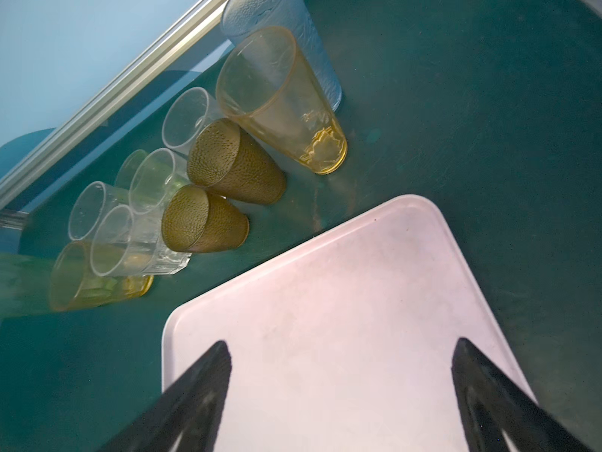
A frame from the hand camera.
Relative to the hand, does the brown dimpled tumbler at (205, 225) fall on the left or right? left
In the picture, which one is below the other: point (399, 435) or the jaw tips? point (399, 435)
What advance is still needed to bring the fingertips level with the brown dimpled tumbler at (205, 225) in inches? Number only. 7.0
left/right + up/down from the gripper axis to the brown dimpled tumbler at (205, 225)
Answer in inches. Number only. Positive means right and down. (-5.6, 1.7)
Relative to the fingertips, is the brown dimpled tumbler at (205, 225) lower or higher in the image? higher
